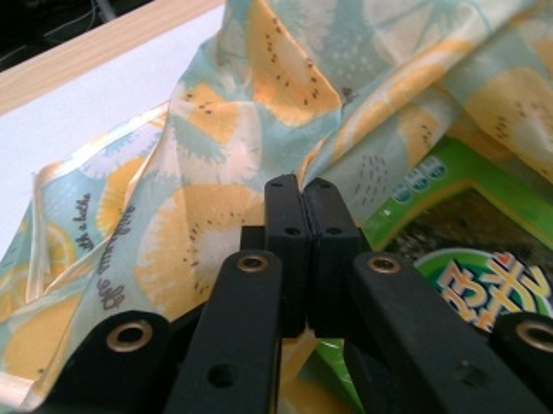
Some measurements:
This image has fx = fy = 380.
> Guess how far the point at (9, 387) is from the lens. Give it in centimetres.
11.3 centimetres.
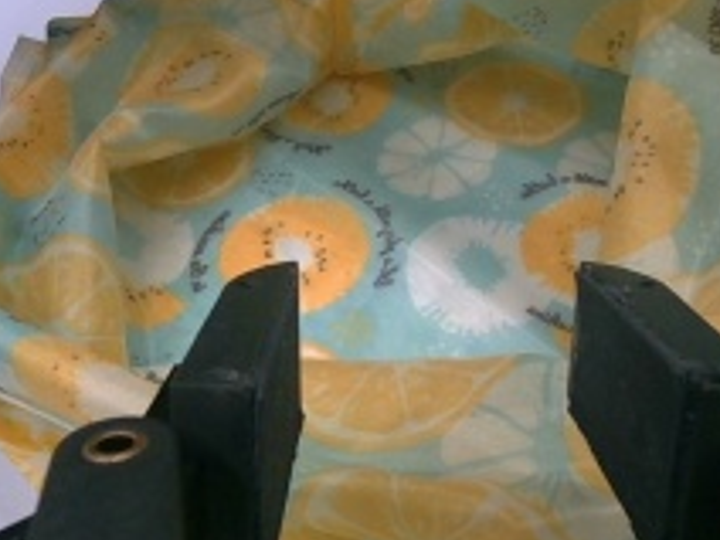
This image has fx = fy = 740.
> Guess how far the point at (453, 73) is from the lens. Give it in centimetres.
28.3 centimetres.
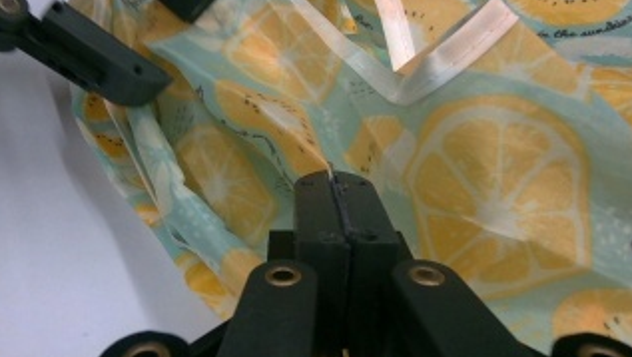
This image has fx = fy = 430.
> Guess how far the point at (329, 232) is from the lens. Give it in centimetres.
7.7 centimetres.
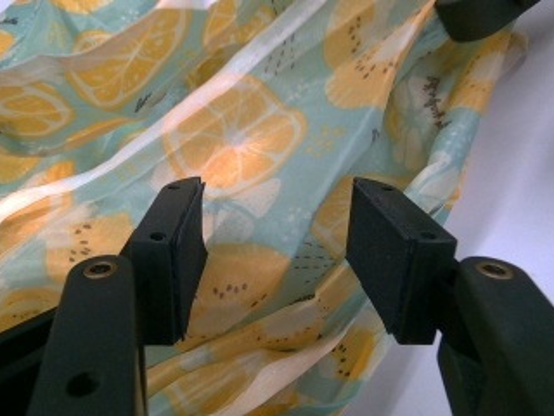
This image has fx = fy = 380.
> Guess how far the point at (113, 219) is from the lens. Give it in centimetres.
10.8 centimetres.
